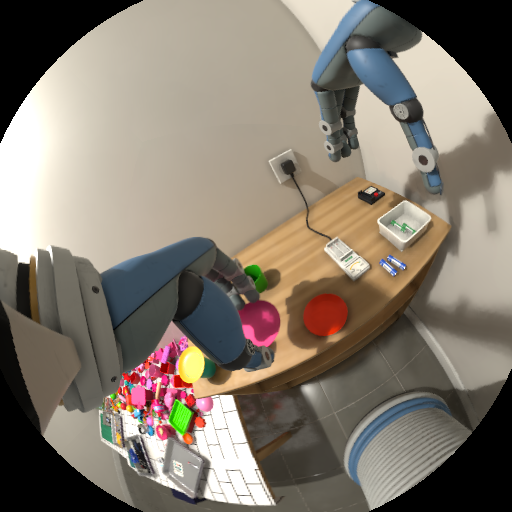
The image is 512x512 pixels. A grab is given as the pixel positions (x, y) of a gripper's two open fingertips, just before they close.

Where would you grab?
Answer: [[400, 222], [416, 245]]

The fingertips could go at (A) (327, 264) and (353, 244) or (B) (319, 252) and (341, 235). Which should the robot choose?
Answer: A

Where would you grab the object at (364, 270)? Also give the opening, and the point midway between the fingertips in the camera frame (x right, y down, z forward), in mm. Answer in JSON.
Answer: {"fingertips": [[334, 267], [356, 250]], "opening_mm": 72, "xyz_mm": [212, 7, 358]}

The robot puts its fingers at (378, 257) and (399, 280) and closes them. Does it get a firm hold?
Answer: Yes

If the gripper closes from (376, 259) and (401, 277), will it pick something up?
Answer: Yes

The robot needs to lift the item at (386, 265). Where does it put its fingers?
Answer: [[378, 260], [398, 277]]

